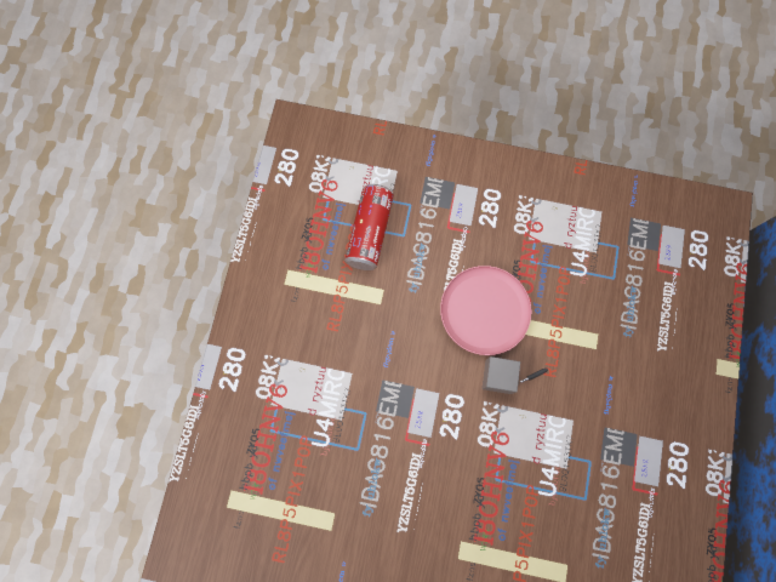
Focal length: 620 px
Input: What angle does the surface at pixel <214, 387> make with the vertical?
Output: 90 degrees.
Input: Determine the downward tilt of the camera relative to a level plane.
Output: 76 degrees.
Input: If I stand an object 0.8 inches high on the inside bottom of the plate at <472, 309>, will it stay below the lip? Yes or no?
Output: No.
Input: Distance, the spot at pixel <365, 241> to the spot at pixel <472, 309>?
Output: 8.1 inches.
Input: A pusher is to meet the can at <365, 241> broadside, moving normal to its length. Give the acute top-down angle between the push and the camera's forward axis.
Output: 78 degrees.
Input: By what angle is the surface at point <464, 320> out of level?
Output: 0 degrees.
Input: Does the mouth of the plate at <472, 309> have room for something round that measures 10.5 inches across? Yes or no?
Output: No.
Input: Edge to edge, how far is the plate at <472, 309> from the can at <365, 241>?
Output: 4.5 inches.
